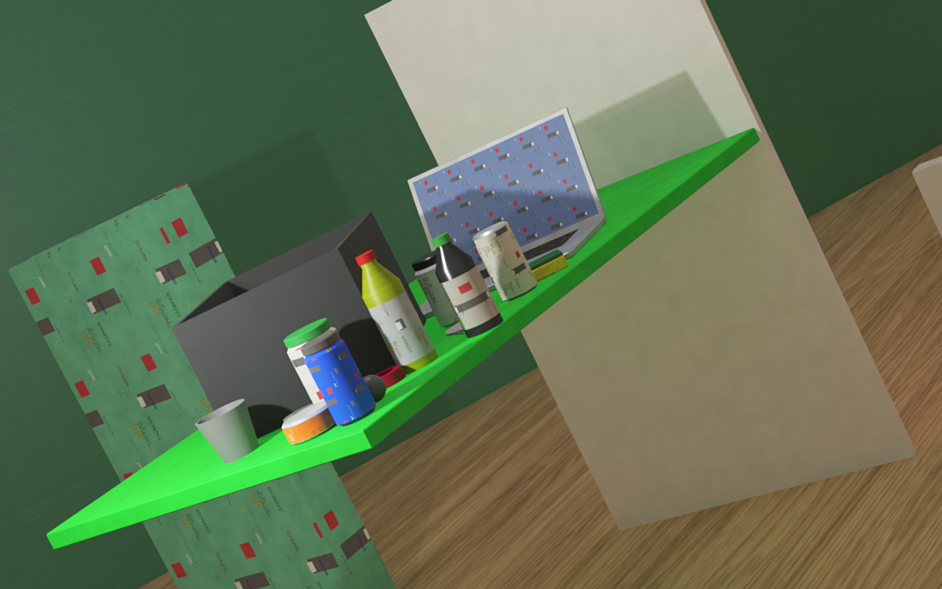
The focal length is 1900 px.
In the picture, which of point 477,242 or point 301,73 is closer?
point 477,242

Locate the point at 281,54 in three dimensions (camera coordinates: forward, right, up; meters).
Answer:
(6.352, -0.635, 0.805)

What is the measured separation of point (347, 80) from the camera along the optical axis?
6412 millimetres

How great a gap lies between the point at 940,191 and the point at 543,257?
3.521ft

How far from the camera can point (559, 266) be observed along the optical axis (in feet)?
10.544

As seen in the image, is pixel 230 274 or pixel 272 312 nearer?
pixel 272 312

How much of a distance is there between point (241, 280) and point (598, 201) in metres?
0.672

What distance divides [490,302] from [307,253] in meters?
0.514

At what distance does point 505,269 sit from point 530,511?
6.019 ft

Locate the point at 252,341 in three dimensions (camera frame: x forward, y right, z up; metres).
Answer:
(3.014, -0.347, -0.075)

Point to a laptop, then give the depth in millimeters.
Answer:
[516,191], 3579 millimeters

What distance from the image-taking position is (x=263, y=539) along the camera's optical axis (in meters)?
4.553

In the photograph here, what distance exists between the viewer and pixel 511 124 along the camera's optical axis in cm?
408.6

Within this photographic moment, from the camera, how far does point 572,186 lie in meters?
3.529

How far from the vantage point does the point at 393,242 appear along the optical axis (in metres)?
6.463

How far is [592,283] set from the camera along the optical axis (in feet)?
13.567

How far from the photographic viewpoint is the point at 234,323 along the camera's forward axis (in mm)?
3011

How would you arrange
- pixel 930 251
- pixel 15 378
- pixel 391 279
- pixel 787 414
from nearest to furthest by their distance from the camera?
pixel 391 279 → pixel 787 414 → pixel 930 251 → pixel 15 378
